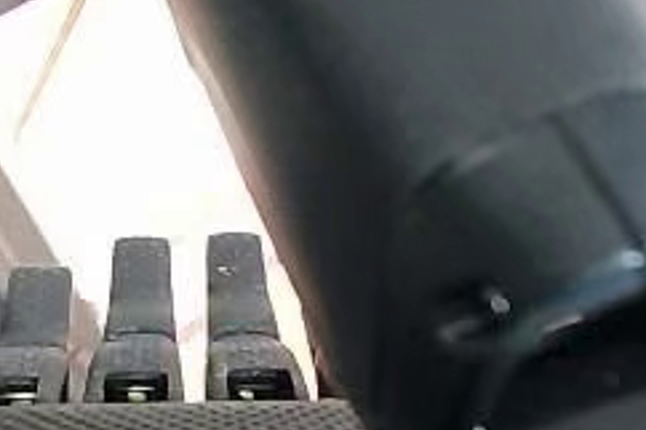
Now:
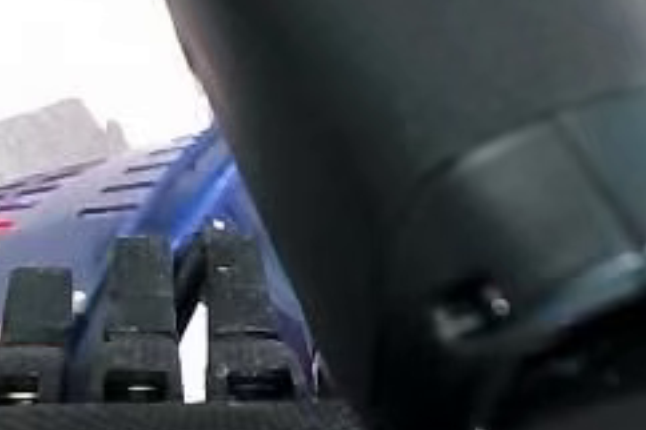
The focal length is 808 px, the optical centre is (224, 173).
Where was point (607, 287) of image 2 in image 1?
on the gripper
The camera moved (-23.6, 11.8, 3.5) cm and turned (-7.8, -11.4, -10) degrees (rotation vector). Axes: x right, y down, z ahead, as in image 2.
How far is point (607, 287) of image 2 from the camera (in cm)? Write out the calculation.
Same point in image 1: it moves with the camera, so can't triangulate
Depth by eye ~ 5.3 cm
